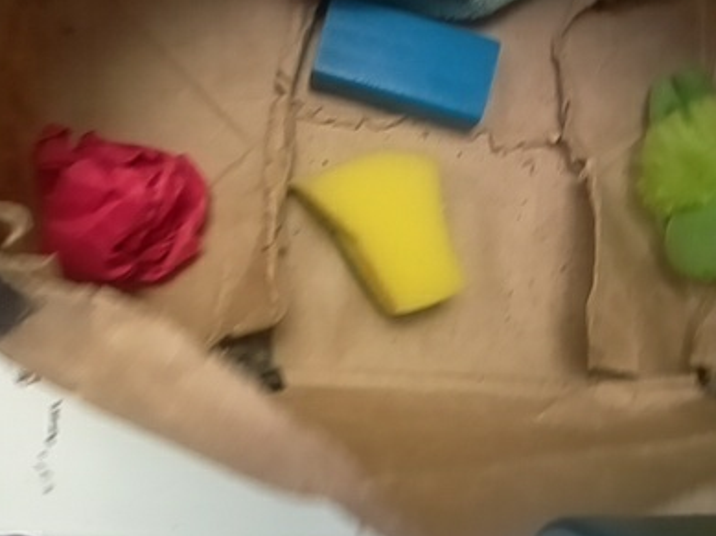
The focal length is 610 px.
**Question:** How wide is the blue block at (387, 58), so I know how far to open the claw?
**Answer:** approximately 3.2 centimeters

**Question:** I'd like the real length of the blue block at (387, 58), please.
**Answer:** approximately 6.2 centimeters

**Question:** Find the real distance, not the image one, between the blue block at (387, 58) and the yellow sponge wedge at (378, 201).
**Answer:** approximately 5.4 centimeters

**Question:** Could you estimate how far the blue block at (387, 58) is from the camera?
**Answer:** approximately 21.1 centimeters

